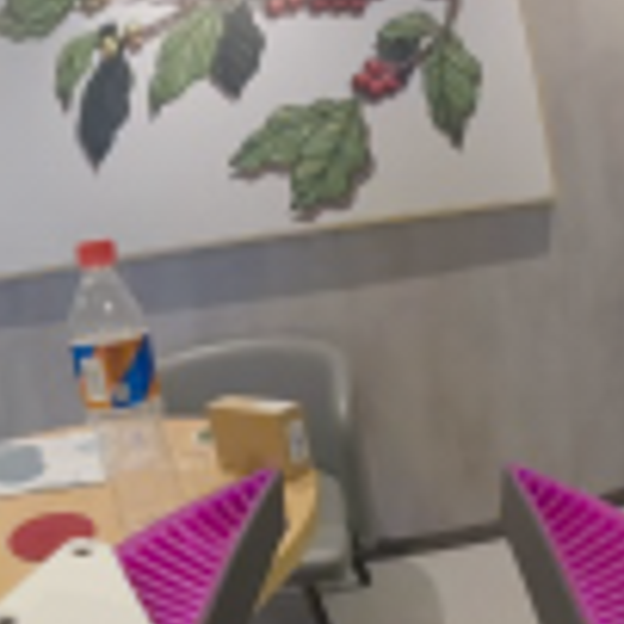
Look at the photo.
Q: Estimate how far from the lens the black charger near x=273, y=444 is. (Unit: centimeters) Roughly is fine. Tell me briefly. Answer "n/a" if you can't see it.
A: n/a
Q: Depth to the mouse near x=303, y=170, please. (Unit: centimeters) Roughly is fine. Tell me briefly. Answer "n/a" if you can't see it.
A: n/a
Q: Estimate the true distance between the spot at pixel x=602, y=404 and the spot at pixel x=478, y=231. (Unit: centimeters) Roughly is fine. Use a full sentence.
A: A straight line from the spot at pixel x=602, y=404 to the spot at pixel x=478, y=231 would be 70 cm long.
